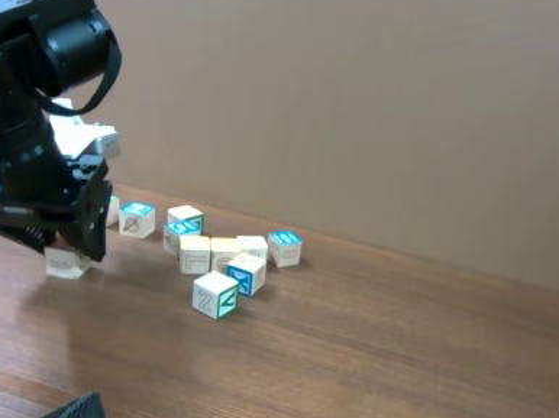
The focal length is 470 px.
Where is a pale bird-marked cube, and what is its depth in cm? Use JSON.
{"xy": [215, 294], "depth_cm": 41.9}
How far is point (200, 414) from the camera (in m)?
0.328
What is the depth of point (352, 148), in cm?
60.1
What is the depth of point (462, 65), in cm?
53.8
